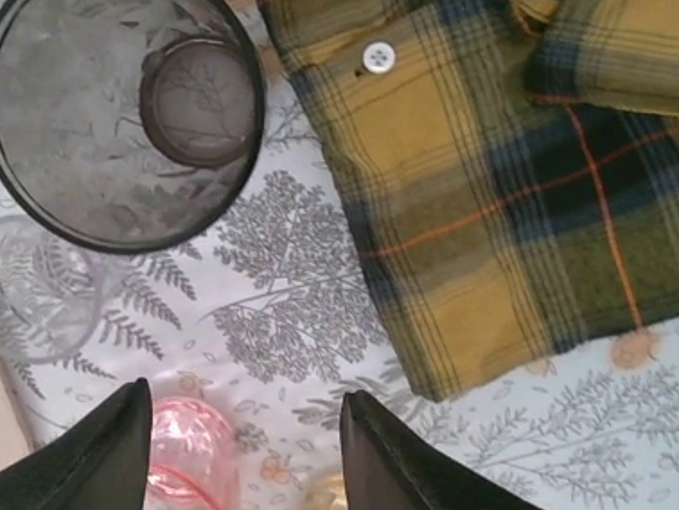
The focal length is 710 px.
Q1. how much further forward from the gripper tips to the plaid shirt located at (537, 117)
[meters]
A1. ~0.159 m.

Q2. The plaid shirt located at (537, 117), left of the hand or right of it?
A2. Right.

